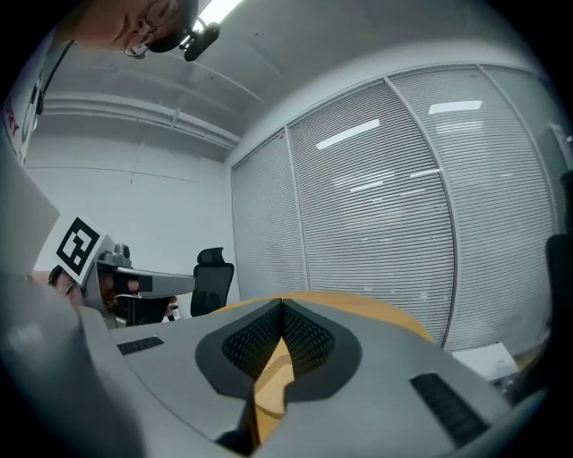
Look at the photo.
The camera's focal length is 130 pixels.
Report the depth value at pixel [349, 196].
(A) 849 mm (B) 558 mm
A
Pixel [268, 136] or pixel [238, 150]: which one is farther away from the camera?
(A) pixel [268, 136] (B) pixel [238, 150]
B
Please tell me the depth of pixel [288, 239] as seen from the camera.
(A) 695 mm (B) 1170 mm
B
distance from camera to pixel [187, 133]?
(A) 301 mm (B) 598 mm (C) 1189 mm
C
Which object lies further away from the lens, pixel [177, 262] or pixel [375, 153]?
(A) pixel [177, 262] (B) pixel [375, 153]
A
